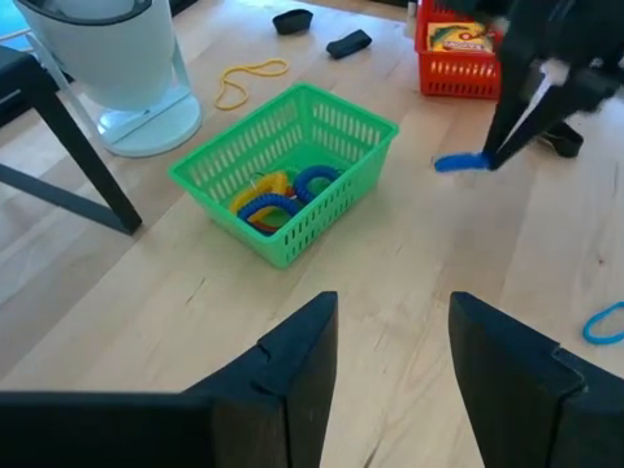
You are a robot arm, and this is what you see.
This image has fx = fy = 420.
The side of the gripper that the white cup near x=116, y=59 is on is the left.
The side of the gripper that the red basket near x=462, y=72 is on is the right.
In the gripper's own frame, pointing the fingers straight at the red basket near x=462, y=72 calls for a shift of 101 millimeters right and 69 millimeters up.
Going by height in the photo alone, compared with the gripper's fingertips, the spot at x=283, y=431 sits lower.
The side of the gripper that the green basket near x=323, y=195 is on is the left.
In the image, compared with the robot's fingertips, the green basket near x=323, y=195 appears higher.
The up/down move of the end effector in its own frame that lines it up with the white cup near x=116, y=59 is 76 millimeters up.
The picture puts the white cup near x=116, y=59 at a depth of 327 millimeters.
